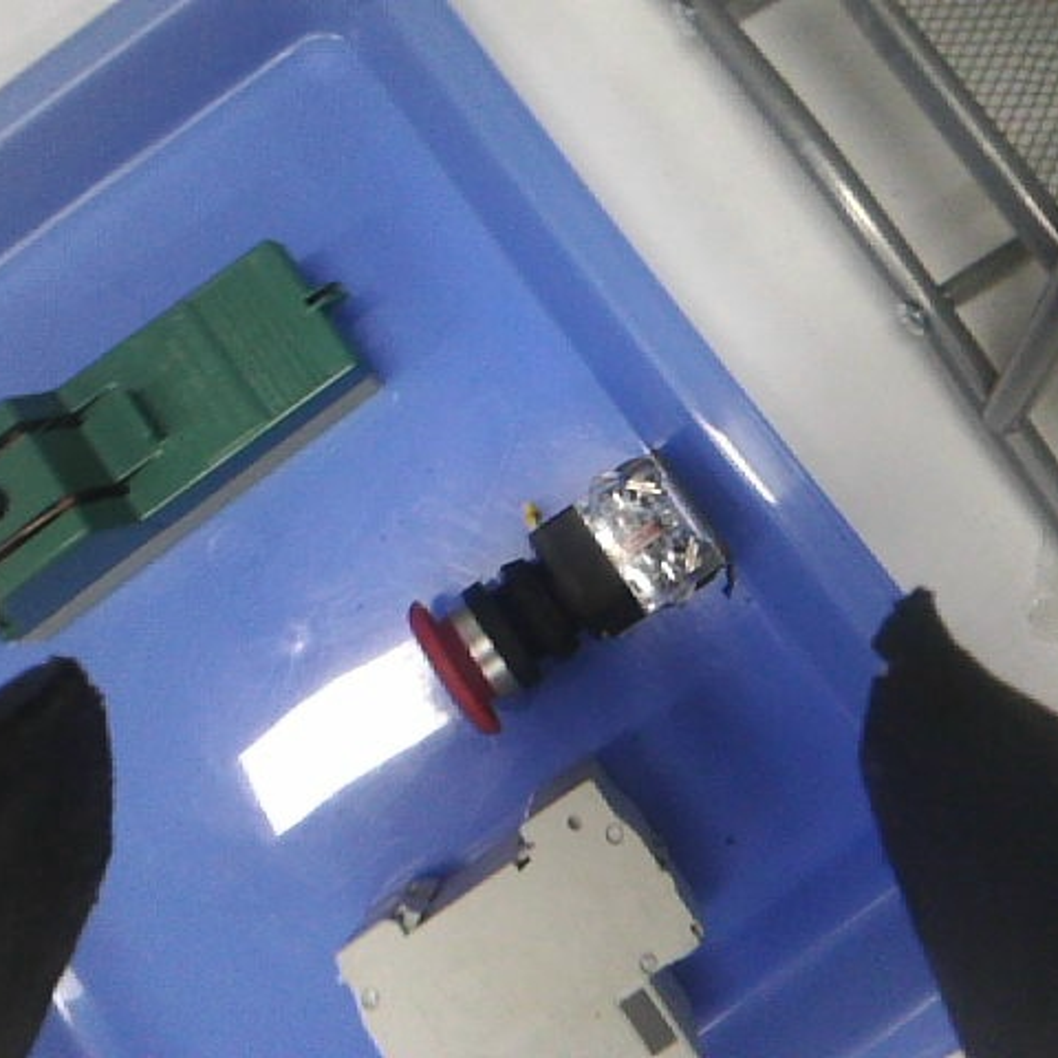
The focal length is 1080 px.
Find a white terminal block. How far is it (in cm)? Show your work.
Pixel: (525, 937)
Endpoints: (384, 911), (693, 911)
Span in the image = 693 − 384 = 309 px
True span ≈ 7.2 cm
Depth = focal length × true span ÷ span in the image = 1080 × 7.2 ÷ 309 = 25.2 cm
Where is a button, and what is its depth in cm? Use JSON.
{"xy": [560, 596], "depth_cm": 26.3}
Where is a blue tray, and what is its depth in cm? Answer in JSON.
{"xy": [439, 265], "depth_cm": 30.4}
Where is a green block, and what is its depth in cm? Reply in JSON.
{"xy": [133, 452], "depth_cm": 27.5}
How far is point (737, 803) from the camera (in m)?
0.28
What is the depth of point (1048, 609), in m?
0.28
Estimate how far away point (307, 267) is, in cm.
30.9
